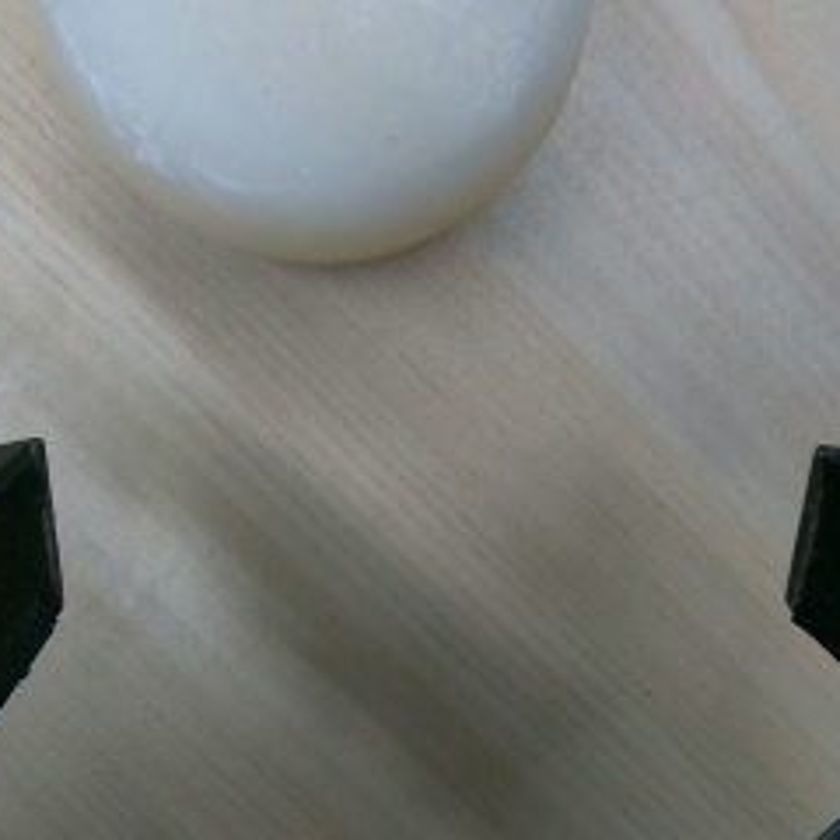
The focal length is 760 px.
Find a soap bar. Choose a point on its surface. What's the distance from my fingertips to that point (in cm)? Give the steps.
Where the fingertips would meet: pixel (416, 463), depth: about 11.2 cm
Soap bar: pixel (316, 106), depth: about 8.1 cm
Forward = object depth - fingertip depth = 8.1 - 11.2 = -3.1 cm
Right of the fingertips: about -1.3 cm
Down from the fingertips: about -4.0 cm
Distance = sqrt(forward^2 + right^2 + down^2) = sqrt((-3.1)^2 + (-1.3)^2 + (-4.0)^2) = 5.2 cm
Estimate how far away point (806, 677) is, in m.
0.129
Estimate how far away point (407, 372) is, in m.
0.122
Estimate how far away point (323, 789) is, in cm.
13.1
